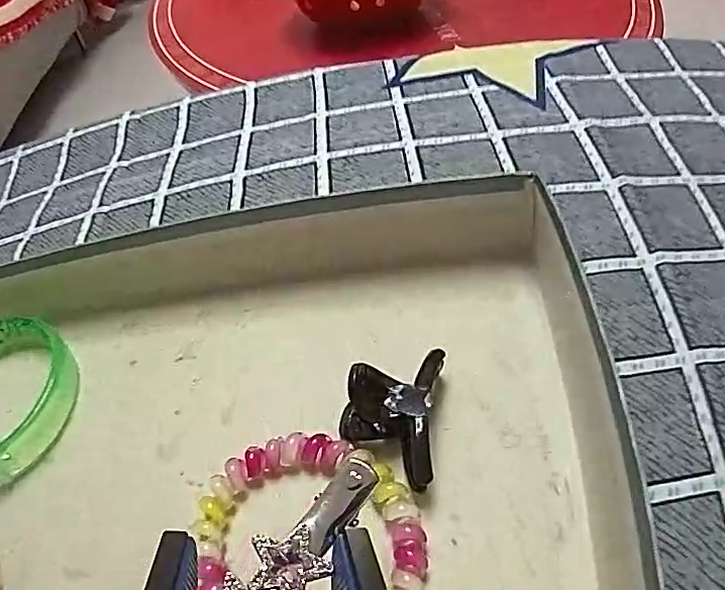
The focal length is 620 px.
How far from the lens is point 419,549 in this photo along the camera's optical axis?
0.494 ft

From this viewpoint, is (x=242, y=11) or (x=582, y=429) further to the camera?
(x=242, y=11)

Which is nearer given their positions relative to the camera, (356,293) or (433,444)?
(433,444)

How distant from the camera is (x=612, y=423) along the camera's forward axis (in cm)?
14.2

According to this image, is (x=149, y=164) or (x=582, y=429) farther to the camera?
(x=149, y=164)

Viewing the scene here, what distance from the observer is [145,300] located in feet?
0.744

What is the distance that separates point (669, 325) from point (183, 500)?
0.550 feet

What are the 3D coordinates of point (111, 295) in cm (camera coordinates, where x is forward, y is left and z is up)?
(22.6, 9.6, 0.2)

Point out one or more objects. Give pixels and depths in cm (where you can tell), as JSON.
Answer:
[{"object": "cream tray", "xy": [197, 302], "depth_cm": 22.6}, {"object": "silver star hair clip", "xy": [278, 585], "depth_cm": 11.7}, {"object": "green bangle", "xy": [0, 408]}]

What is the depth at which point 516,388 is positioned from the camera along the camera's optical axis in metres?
0.184

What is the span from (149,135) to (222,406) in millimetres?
202

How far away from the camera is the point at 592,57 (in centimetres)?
30.8

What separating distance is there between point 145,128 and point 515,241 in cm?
23.0

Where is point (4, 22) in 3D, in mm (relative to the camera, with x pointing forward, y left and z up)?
(1289, 861, 739)

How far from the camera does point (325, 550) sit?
0.122 metres

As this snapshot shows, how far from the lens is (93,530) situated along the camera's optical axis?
169 millimetres

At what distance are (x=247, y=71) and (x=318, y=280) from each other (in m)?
0.468

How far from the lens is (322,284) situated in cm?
22.1
